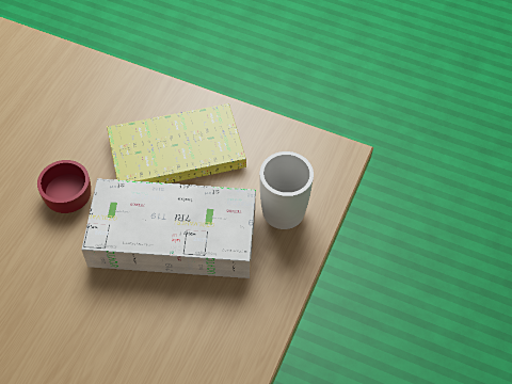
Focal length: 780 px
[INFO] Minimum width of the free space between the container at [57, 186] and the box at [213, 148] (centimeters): 3 cm
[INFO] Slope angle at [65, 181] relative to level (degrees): 0 deg
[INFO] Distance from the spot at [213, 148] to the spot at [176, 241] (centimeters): 17 cm
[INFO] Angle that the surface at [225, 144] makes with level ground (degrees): 0 deg
